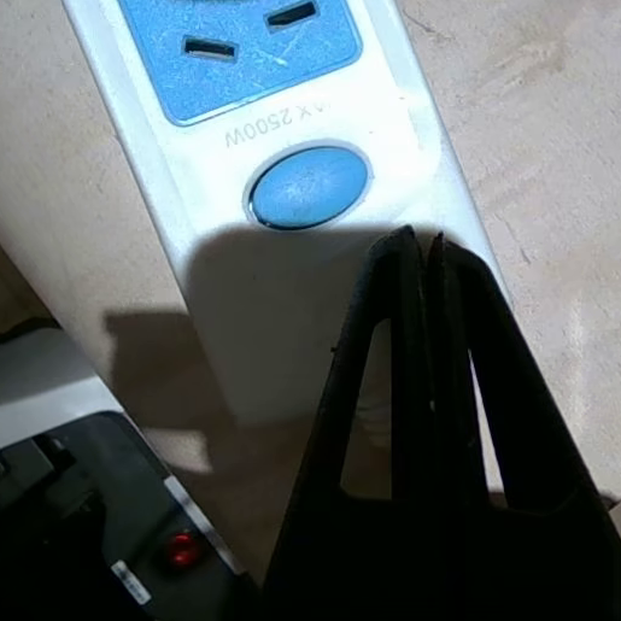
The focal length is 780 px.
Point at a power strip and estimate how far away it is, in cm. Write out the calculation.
Location: (255, 206)
Endpoints: (124, 148), (405, 33)
Size in the image = sqrt((405 - 124)^2 + (148 - 33)^2) = 304 px
Actual size ≈ 5.1 cm
Distance from the camera = focal length * actual size / size in the image = 780 * 5.1 / 304 = 13.1 cm
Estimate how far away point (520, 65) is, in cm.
17.2
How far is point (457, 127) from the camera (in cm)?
17.1
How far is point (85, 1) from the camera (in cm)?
13.0
